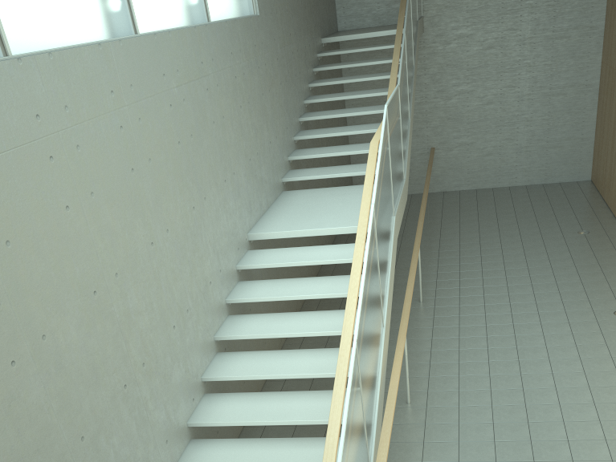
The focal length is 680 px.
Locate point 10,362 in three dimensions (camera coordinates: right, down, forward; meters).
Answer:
(-1.49, 0.64, 3.45)

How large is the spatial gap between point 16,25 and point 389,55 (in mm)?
10794

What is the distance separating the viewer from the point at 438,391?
6.91 m

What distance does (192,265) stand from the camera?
234 inches

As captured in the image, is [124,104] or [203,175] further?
[203,175]

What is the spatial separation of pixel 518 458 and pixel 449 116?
31.6 feet

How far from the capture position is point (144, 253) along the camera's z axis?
5.11m

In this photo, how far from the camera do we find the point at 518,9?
13.6 m

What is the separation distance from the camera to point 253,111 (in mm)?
8219

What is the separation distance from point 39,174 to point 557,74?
38.5 ft

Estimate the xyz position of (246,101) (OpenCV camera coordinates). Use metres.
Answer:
(-0.63, -1.28, 8.01)

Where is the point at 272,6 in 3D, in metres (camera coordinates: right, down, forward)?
(-0.40, -2.56, 9.50)

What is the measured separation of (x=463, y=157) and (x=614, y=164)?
3222 millimetres

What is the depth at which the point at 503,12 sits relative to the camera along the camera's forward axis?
1370cm

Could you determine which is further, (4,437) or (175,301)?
(175,301)

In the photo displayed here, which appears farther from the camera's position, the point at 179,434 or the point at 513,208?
the point at 513,208

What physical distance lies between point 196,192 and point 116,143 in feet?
4.49

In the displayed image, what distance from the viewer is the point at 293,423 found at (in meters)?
5.22

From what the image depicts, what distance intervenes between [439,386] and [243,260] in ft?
7.88

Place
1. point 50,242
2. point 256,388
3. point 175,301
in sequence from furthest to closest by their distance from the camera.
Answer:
point 256,388, point 175,301, point 50,242

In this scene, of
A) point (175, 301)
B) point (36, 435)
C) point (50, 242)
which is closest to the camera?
point (36, 435)

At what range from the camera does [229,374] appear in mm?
5806

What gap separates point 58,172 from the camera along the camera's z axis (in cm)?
419
